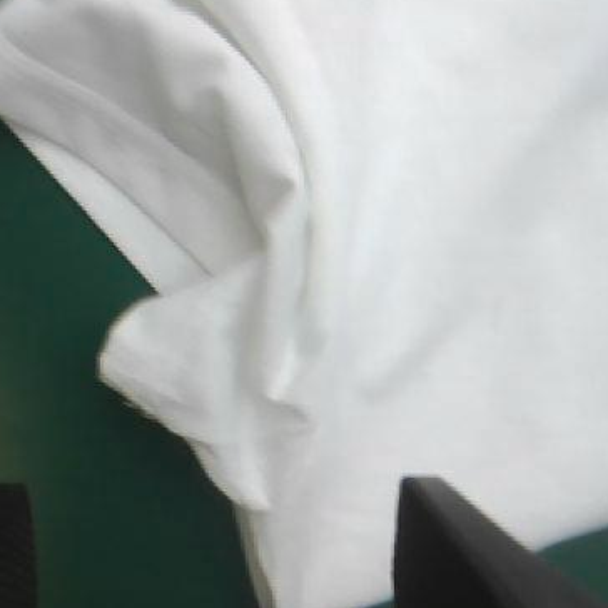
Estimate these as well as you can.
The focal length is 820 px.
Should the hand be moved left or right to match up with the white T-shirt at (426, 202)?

right

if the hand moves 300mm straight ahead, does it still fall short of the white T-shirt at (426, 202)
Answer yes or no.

no

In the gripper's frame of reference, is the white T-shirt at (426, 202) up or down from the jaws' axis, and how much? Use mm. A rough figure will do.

18mm up

